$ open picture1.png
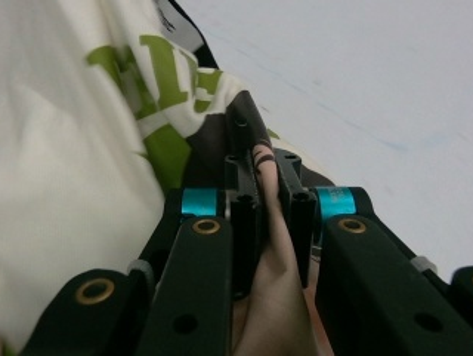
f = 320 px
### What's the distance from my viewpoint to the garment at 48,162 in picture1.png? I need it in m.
It's roughly 0.162 m from the lens.

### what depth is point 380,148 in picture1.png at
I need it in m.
The camera is 0.175 m from point 380,148 in picture1.png.

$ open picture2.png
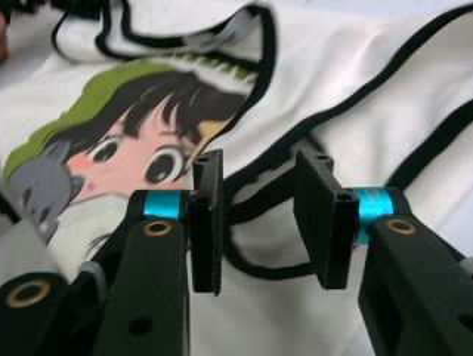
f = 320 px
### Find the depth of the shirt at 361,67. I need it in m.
The shirt at 361,67 sits about 0.188 m away.

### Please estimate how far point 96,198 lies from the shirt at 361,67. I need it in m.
Somewhere around 0.166 m.

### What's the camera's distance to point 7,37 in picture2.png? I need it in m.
The camera is 0.360 m from point 7,37 in picture2.png.

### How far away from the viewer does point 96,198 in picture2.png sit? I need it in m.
Its depth is about 0.170 m.

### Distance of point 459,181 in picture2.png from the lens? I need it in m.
That's 0.134 m.

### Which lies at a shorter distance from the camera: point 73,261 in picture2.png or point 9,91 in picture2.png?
That's point 73,261 in picture2.png.

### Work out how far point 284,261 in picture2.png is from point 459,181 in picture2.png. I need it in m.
About 0.080 m, straight-line.

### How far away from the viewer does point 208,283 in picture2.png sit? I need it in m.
I'd estimate 0.083 m.

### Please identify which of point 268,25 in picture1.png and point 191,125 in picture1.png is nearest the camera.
Point 191,125 in picture1.png is closer to the camera.

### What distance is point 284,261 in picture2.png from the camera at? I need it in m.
Maybe 0.131 m.

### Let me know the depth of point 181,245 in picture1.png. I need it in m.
Roughly 0.067 m.

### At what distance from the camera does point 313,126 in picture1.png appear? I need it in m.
0.178 m.

